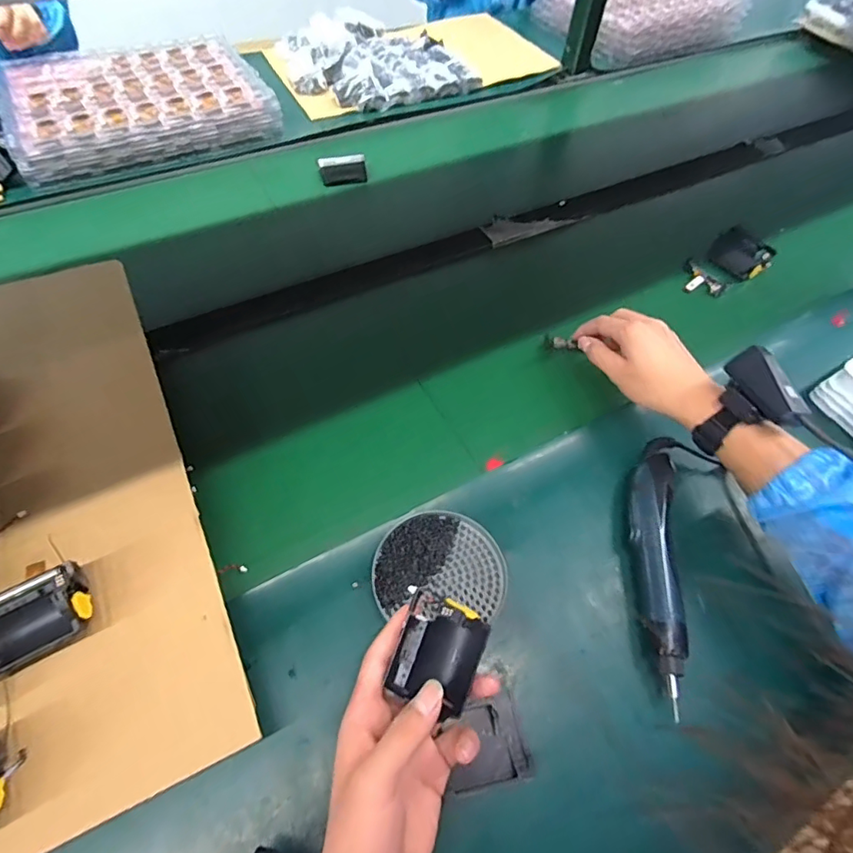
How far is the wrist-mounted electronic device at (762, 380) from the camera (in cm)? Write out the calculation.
Opposite edges: (740, 352), (791, 424)
Physical span ≈ 7.3 cm
Apparent span = √((791 − 740)² + (424 − 352)²) = 88 px
Focal length ≈ 520 px
Distance from the camera = focal length × physical span / apparent span = 520 × 7.3 / 88 = 43.1 cm
